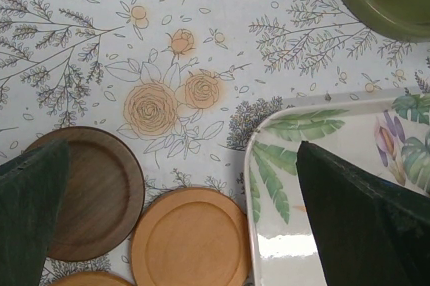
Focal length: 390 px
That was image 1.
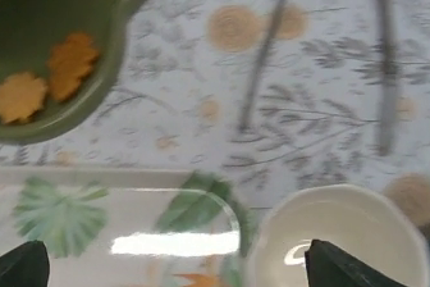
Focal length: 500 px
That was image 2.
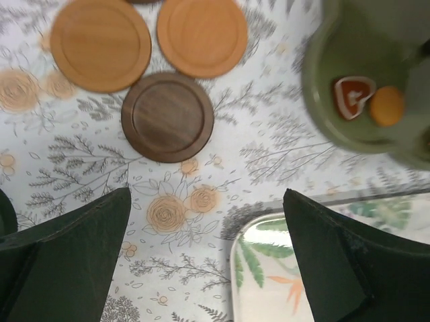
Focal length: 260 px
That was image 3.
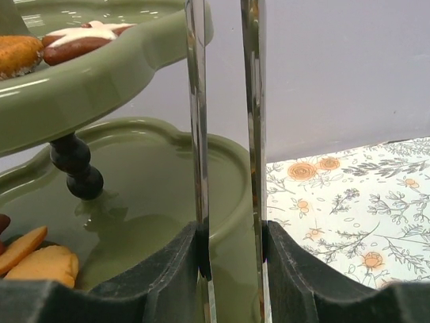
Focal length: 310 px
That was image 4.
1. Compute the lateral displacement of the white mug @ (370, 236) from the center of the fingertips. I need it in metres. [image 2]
right 0.093
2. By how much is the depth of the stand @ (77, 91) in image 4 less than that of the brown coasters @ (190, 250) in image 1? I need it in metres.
0.183
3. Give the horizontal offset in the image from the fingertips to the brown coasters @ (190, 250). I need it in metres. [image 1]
right 0.004
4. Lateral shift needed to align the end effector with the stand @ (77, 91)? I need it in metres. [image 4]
left 0.047
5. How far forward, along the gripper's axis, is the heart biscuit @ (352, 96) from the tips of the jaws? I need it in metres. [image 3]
0.153
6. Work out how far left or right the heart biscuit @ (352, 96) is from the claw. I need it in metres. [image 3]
right 0.153
